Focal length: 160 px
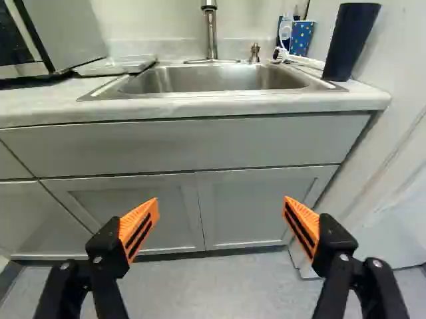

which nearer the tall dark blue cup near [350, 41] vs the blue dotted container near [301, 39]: the tall dark blue cup
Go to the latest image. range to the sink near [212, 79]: 72.5 cm
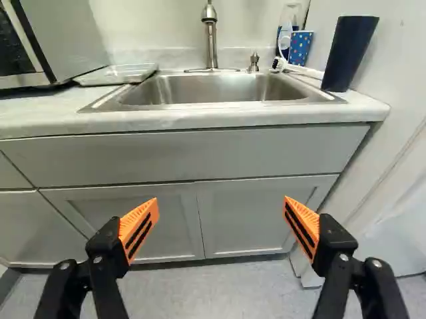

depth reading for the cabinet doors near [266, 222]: 67.3 cm
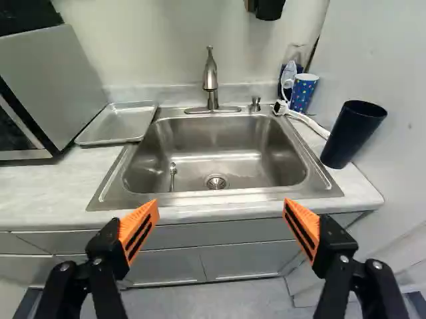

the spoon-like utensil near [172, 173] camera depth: 72.6 cm
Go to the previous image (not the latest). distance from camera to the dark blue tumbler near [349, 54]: 38.4 cm
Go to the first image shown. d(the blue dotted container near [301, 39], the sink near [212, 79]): 39.0 cm
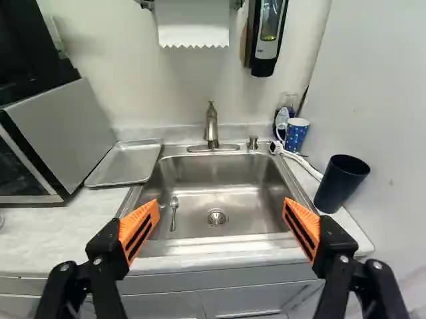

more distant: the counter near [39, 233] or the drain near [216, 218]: the drain
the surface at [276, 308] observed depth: 80.5 cm
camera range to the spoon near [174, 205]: 75.4 cm
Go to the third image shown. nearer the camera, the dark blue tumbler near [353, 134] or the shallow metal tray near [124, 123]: the dark blue tumbler
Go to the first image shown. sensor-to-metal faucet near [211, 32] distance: 65.2 cm
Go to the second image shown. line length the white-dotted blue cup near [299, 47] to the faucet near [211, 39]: 36.0 cm
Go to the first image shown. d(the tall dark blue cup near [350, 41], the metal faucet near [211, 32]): 51.2 cm
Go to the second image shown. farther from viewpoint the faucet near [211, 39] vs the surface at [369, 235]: the faucet near [211, 39]
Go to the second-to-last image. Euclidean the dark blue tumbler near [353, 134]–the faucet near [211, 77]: 39.3 cm
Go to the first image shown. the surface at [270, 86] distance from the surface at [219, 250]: 89.0 cm
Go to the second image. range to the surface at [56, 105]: 38.7 cm
